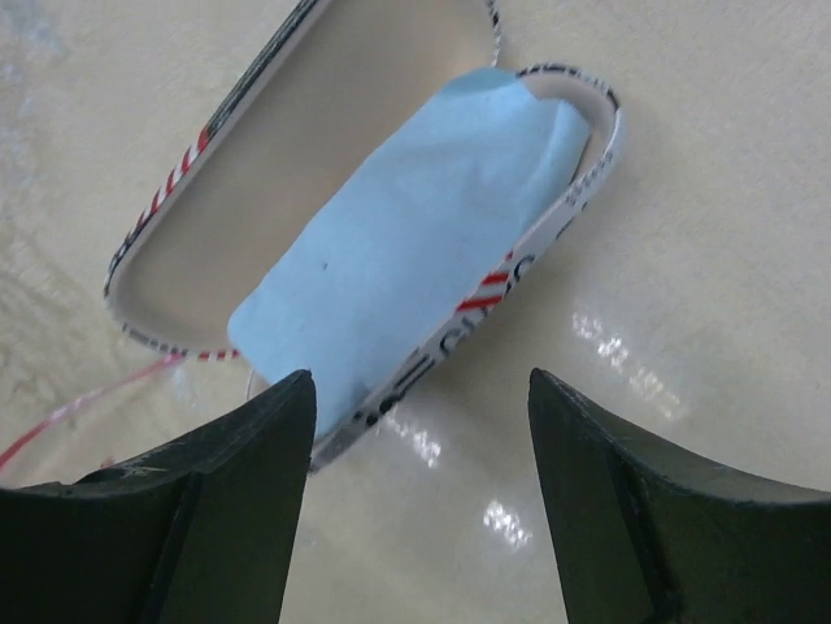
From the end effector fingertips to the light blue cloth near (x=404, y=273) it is 45 mm.
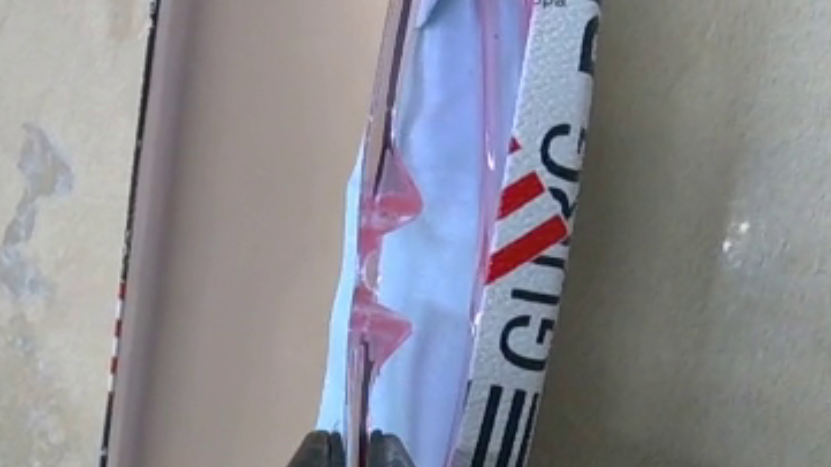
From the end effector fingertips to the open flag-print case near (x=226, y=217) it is 78 mm.
